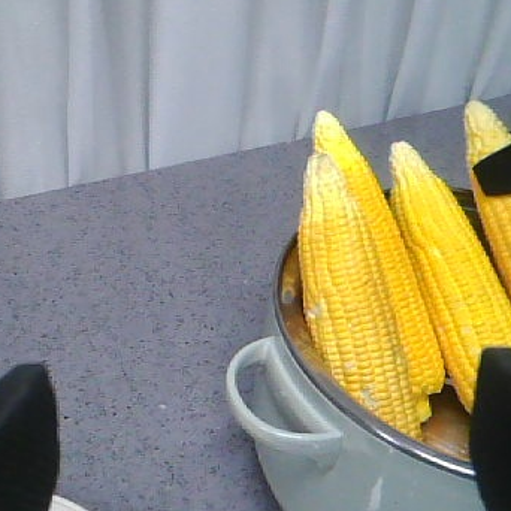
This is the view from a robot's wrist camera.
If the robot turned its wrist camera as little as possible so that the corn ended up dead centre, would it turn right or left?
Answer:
right
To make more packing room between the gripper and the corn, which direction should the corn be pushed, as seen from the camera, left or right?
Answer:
right
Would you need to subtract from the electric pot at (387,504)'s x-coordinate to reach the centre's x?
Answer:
yes
